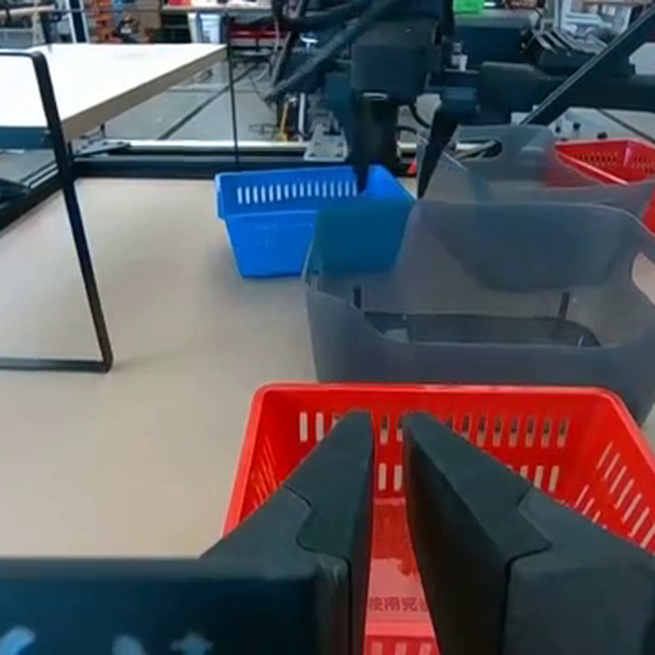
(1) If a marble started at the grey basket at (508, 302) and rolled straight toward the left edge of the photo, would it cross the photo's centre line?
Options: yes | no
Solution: yes
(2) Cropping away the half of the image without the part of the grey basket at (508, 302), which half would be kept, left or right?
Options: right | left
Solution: right
